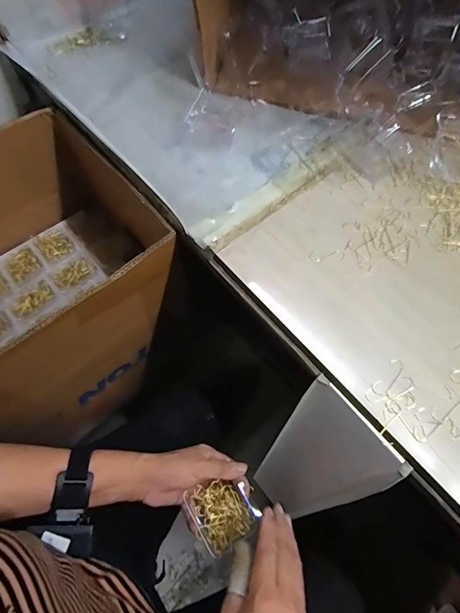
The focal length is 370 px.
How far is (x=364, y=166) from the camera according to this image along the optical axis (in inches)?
19.38

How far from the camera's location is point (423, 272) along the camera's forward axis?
0.42 meters

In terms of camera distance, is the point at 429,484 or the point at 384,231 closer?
the point at 429,484

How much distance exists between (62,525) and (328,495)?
0.928 feet

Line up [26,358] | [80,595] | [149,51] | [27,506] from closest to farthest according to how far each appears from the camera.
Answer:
[80,595] < [27,506] < [26,358] < [149,51]

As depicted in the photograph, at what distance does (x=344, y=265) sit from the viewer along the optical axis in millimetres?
431

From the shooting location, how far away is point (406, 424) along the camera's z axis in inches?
13.99

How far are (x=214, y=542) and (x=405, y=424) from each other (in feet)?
0.83

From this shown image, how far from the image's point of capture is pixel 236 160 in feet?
1.60

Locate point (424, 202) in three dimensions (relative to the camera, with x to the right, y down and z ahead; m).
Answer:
(0.254, -0.137, 0.470)

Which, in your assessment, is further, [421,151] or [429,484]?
[421,151]

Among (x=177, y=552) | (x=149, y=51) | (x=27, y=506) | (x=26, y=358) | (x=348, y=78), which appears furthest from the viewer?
(x=177, y=552)

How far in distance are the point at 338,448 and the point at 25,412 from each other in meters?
0.43

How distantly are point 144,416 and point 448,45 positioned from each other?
1.05m

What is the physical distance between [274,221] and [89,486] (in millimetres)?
366

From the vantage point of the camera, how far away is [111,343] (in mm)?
549

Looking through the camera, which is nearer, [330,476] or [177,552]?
[330,476]

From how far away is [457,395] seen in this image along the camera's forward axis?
1.203ft

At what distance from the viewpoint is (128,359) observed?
2.141ft

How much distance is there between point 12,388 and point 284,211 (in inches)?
15.83

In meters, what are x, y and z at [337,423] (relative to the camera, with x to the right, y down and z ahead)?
(0.112, 0.120, 0.385)

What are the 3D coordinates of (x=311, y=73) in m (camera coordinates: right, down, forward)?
(0.114, -0.325, 0.493)

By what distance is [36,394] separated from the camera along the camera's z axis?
0.52m
